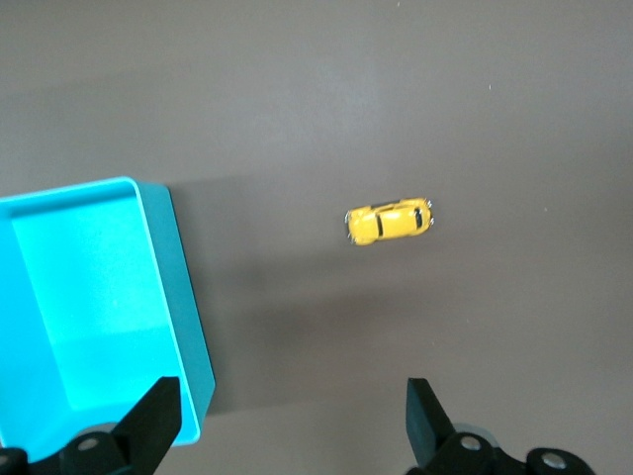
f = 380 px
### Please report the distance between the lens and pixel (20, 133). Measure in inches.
19.4 inches

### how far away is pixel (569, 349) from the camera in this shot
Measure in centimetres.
53.6 centimetres

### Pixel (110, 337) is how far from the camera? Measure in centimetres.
54.2 centimetres

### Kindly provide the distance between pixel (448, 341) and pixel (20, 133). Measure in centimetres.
63.7 centimetres

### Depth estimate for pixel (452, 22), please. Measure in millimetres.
462 millimetres

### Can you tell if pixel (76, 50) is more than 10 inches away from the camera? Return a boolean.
True

